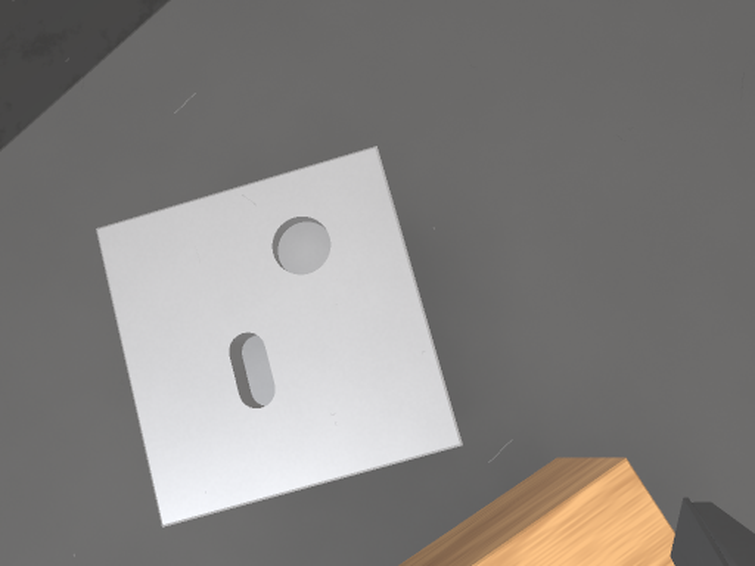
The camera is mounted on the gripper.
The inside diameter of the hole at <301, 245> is 1.3 cm.
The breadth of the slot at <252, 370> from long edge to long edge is 0.8 cm.
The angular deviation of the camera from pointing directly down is 9 deg.
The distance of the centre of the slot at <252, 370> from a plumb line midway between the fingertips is 3.0 cm.
